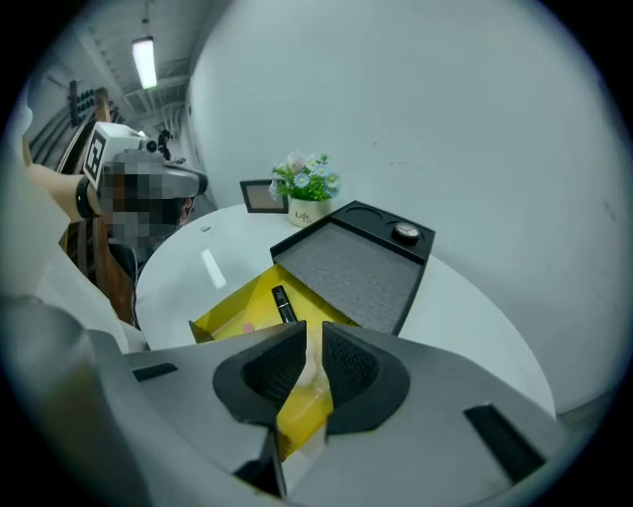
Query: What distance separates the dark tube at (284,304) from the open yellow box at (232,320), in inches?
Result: Around 4 inches, point to point.
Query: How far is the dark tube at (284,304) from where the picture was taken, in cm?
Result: That's 21 centimetres.
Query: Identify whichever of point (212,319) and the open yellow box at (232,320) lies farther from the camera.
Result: It's the open yellow box at (232,320).
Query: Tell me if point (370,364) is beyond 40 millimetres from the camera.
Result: Yes
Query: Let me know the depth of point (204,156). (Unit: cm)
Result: Depth: 178 centimetres.
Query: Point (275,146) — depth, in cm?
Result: Approximately 57 centimetres.
